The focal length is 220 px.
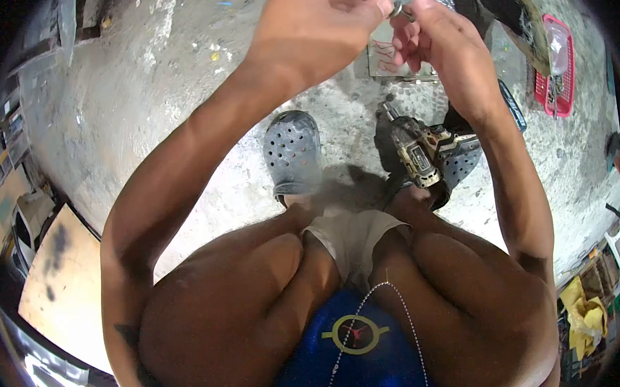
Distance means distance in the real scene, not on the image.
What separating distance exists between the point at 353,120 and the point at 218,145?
312mm

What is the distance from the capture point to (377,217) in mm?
348

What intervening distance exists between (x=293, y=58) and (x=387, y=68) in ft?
0.840

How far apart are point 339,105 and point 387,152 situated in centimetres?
14.4

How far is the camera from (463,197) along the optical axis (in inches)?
18.18

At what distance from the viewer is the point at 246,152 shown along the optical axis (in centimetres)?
47.7

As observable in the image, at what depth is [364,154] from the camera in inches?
17.38

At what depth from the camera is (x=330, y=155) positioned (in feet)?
1.495

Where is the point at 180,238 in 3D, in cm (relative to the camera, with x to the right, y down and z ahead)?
(-55.6, 18.8, 79.8)

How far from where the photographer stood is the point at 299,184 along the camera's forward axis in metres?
0.412

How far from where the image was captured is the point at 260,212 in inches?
23.87

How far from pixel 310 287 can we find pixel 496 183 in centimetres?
25.5

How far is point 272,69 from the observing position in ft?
0.368

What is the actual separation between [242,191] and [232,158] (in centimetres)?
10.2

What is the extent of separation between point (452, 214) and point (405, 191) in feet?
0.763

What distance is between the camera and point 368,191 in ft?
1.646

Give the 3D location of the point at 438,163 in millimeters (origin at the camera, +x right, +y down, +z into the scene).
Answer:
(214, -52, 316)

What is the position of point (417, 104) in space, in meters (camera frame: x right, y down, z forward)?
(0.200, -0.169, 0.346)
